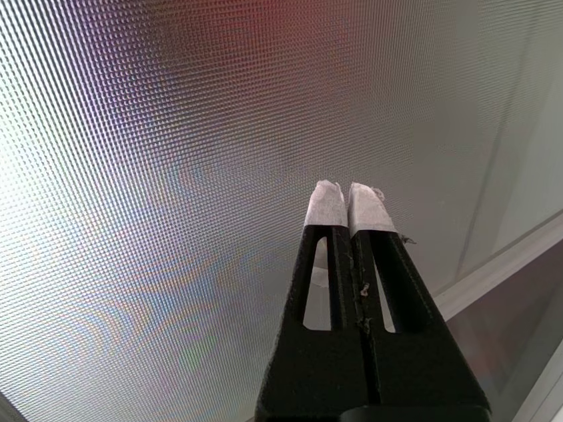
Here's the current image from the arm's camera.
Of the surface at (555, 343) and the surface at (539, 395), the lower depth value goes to the surface at (555, 343).
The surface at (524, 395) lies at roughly 74 centimeters from the camera.
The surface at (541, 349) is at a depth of 64 centimeters.
